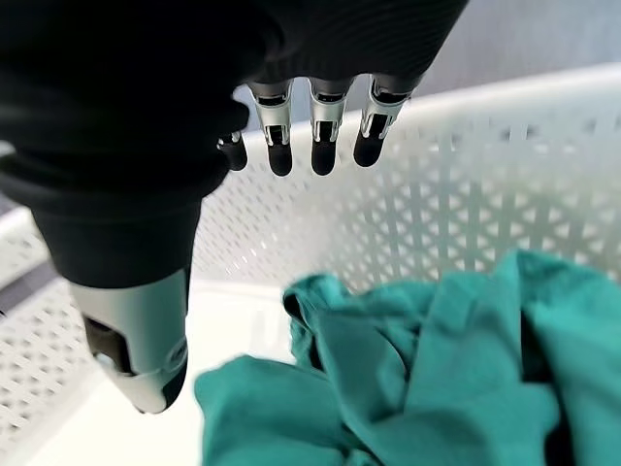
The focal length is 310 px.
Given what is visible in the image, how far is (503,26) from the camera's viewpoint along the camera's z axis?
337mm

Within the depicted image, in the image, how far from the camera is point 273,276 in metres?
0.316

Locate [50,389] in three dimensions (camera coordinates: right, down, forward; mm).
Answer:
(-228, 133, 286)

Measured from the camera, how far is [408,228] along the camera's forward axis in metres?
0.221

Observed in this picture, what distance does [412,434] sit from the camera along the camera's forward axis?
0.104 m

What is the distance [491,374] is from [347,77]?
0.111 metres

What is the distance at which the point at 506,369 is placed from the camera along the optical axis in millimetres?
110

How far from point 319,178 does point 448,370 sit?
0.153m

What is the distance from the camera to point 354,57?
7.6 centimetres

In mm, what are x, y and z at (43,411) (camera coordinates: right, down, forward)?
(-230, 149, 279)

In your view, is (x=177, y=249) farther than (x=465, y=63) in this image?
No

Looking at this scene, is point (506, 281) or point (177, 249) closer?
point (177, 249)

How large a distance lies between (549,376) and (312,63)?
0.135 meters

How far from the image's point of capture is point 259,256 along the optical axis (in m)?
0.307

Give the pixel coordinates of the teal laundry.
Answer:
(427,368)

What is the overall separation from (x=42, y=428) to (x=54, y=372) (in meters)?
0.049

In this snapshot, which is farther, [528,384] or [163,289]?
[528,384]

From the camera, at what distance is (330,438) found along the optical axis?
0.393 ft
